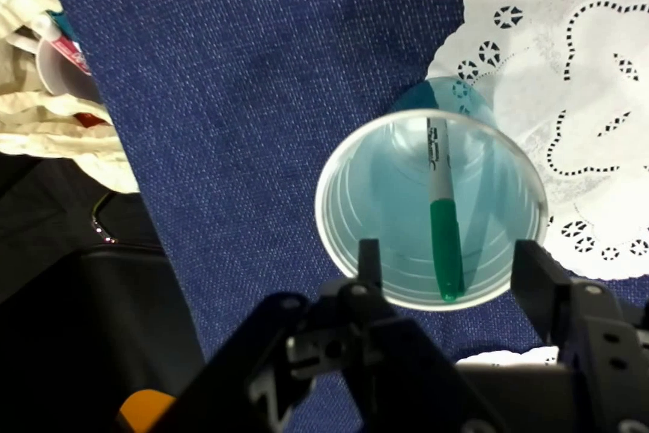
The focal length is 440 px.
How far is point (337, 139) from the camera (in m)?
0.303
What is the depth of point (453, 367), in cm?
8.9
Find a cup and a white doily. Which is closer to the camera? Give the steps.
Cup: at (63, 79), depth ≈ 44.4 cm
White doily: at (608, 79), depth ≈ 25.2 cm
Compare the depths: 25.2 < 44.4
Closer to the camera: white doily
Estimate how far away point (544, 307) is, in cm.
13.6
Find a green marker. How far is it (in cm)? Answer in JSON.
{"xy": [445, 230], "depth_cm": 20.8}
